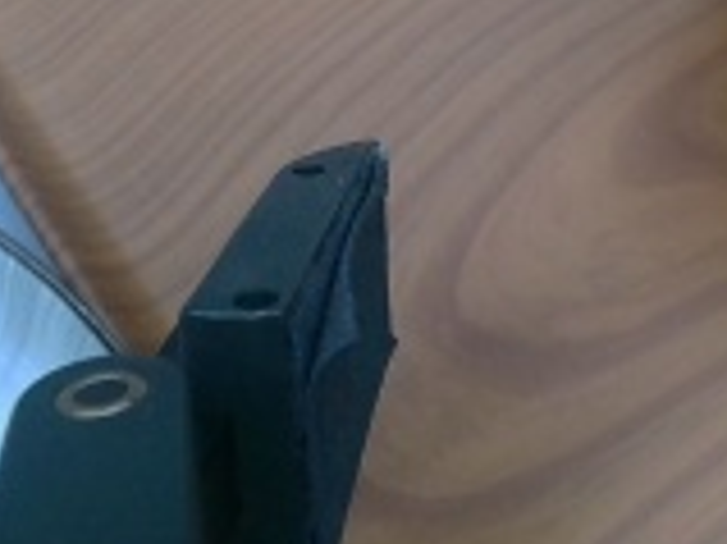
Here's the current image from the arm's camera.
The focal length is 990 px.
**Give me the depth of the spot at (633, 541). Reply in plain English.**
The estimated depth of the spot at (633, 541) from the camera is 15.8 centimetres.

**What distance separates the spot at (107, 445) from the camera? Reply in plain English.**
In this image, the depth of the spot at (107, 445) is roughly 6.9 centimetres.

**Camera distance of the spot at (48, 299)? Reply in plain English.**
The spot at (48, 299) has a depth from the camera of 14.3 centimetres.

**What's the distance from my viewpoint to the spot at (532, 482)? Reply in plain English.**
In camera coordinates, the spot at (532, 482) has a depth of 16.0 centimetres.

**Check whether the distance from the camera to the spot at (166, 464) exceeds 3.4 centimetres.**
Yes

